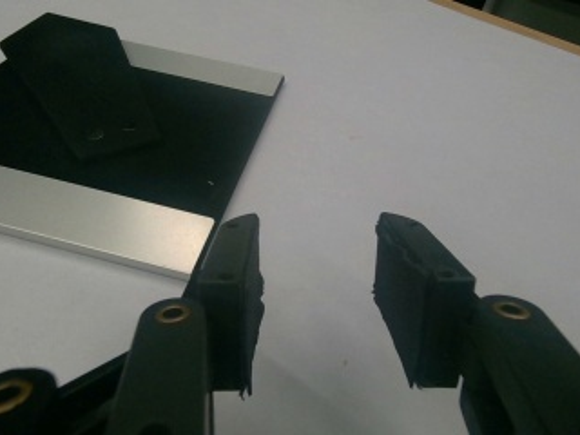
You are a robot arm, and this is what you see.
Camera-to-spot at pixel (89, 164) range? 18.5 cm
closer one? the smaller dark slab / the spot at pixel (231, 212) the spot at pixel (231, 212)
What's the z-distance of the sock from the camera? not in view
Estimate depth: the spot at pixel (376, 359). 14.3 cm
